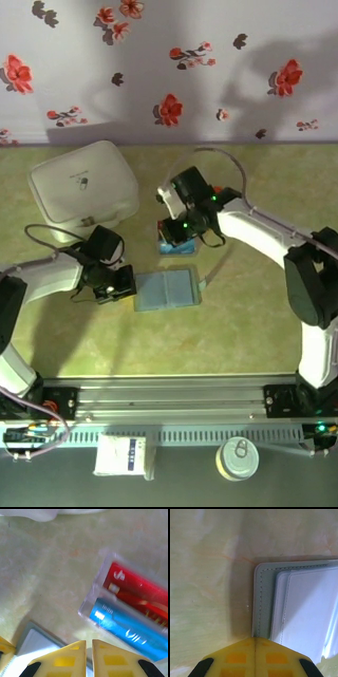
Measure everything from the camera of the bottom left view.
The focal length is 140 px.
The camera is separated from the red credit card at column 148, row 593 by 11.8 centimetres.
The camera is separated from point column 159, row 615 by 12.0 centimetres.
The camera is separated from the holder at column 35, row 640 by 20.2 centimetres.
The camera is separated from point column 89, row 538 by 19.3 centimetres.
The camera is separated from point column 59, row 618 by 19.7 centimetres.
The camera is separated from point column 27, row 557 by 21.7 centimetres.
